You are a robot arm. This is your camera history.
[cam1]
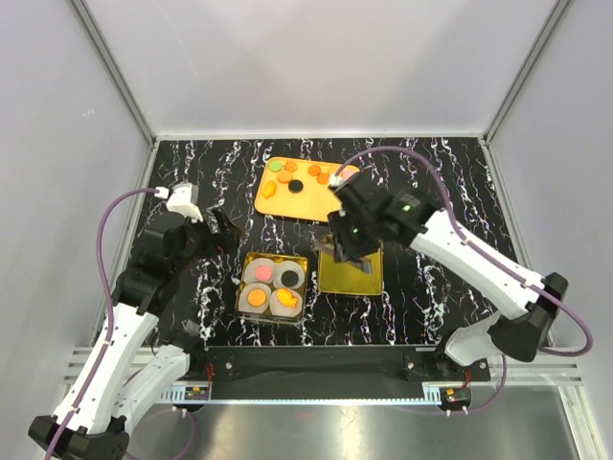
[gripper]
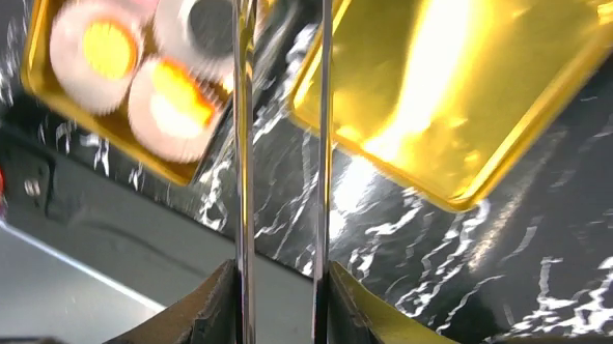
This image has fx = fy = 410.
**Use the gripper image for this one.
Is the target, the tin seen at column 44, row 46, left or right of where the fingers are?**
left

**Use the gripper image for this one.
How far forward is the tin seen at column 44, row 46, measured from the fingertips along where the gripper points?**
24.4 centimetres

